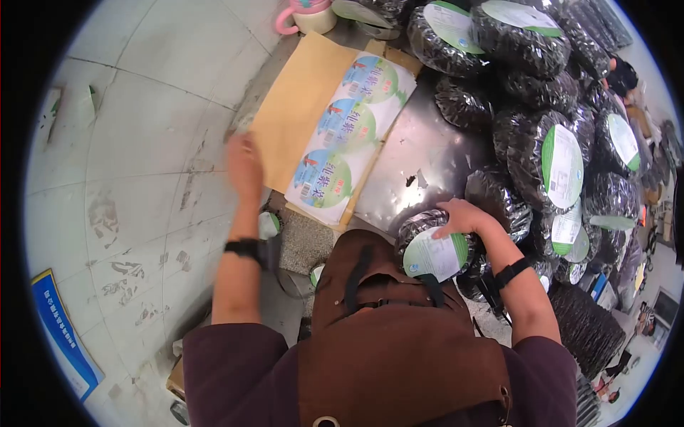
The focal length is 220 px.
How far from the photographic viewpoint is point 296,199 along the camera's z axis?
521 millimetres

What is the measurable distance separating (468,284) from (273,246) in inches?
18.86

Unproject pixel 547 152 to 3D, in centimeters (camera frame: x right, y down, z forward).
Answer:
(32.2, -10.4, 25.3)

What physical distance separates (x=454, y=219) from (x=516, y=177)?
0.154 m

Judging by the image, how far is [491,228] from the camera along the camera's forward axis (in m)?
0.339

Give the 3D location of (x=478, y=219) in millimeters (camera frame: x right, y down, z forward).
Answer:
(226, 10, 366)

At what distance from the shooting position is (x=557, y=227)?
34.7 centimetres

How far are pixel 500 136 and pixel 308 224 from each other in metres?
1.088

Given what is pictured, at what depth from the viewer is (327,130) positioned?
0.492 metres

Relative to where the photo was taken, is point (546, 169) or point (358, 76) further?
point (358, 76)

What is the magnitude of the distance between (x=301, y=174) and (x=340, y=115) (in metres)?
0.171

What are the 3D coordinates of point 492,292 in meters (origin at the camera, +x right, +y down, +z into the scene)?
(0.250, 0.144, 0.330)

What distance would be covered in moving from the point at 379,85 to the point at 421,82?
0.401ft

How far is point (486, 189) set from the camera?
0.402m

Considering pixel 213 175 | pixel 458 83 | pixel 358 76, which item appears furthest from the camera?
pixel 213 175

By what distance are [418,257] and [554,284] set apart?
2.145 feet

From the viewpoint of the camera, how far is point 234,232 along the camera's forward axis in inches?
13.22

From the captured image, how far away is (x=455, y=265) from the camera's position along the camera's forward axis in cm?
47.4

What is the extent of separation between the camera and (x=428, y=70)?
473mm

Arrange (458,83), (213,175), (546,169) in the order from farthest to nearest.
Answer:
1. (213,175)
2. (458,83)
3. (546,169)

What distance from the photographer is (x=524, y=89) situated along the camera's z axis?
281mm

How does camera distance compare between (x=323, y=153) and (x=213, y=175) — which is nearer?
(x=323, y=153)

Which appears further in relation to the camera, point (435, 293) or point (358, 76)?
point (358, 76)
